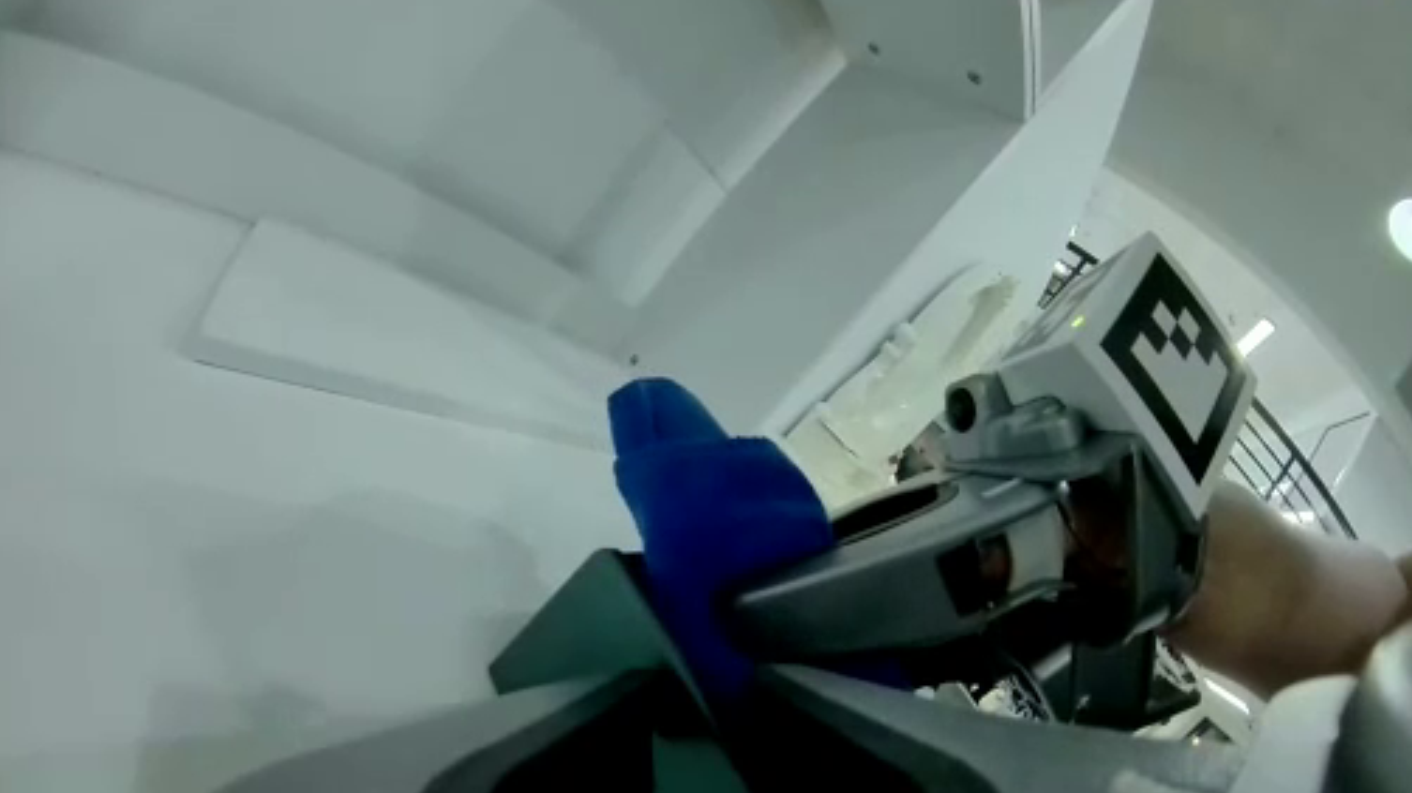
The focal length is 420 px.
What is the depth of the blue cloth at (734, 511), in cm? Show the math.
Physical size ≈ 5.7 cm
Endpoints: (646, 556), (802, 478)
Apparent size = √((802 − 646)² + (556 − 478)²) = 174 px
Distance = focal length × physical size ÷ apparent size = 420 × 5.7 ÷ 174 = 13.8 cm
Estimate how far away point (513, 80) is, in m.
0.28
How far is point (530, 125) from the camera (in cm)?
31.4
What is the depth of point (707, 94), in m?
0.37
